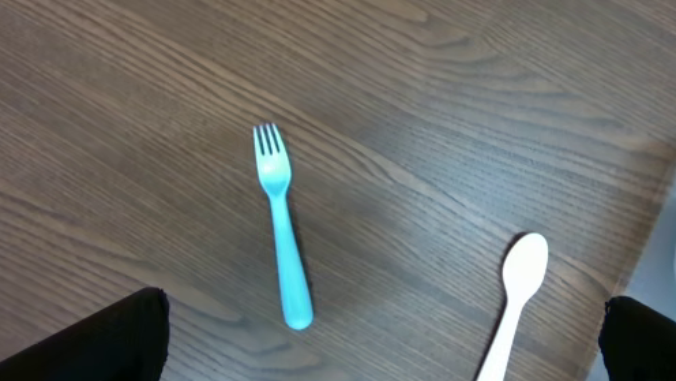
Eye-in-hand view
What's the depth to the spoon located at (513, 304), in inches? Answer in JSON. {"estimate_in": 13.6}
Give the lateral move that would center the gripper on the blue fork located at (281, 250). Measure in inches. Answer in JSON. Count right as positive. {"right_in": -3.2}
The spoon located at (513, 304) is on the left or the right of the end effector? Answer in JSON. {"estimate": "right"}
How much more must the gripper move forward for its fingers to be level with the blue fork located at (281, 250), in inches? Answer in JSON. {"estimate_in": 7.8}
